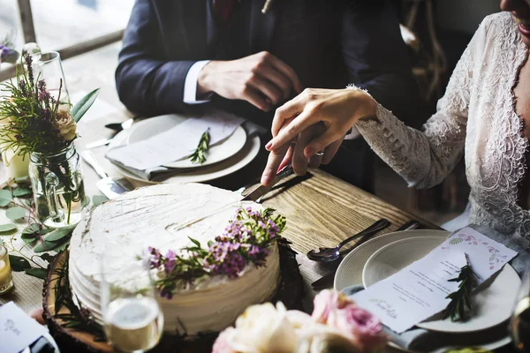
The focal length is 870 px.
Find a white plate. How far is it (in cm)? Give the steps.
Pixel: (483, 300)
Opposite edges: (372, 256), (510, 312)
Apparent span = sqrt((510 - 372)**2 + (312 - 256)**2) = 149 px
Physical span ~ 18.7 cm
Distance from the camera = focal length * physical span / apparent span = 870 * 18.7 / 149 = 109.2 cm
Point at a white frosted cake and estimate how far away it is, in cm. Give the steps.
Pixel: (168, 235)
Opposite edges: (76, 229), (277, 282)
Apparent span = sqrt((277 - 76)**2 + (282 - 229)**2) = 208 px
Physical span ~ 26.5 cm
Distance from the camera = focal length * physical span / apparent span = 870 * 26.5 / 208 = 110.8 cm
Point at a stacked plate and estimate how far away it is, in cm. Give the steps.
Pixel: (185, 168)
Opposite edges: (110, 144), (253, 158)
Apparent span = sqrt((253 - 110)**2 + (158 - 144)**2) = 144 px
Physical span ~ 24.1 cm
Distance from the camera = focal length * physical span / apparent span = 870 * 24.1 / 144 = 145.6 cm
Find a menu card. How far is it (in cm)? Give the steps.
Pixel: (432, 279)
Opposite edges: (372, 312), (501, 244)
Apparent span = sqrt((501 - 372)**2 + (312 - 244)**2) = 146 px
Physical span ~ 18.6 cm
Distance from the camera = focal length * physical span / apparent span = 870 * 18.6 / 146 = 110.8 cm
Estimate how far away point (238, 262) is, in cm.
106.0
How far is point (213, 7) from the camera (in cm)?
162.7
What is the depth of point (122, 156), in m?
1.419
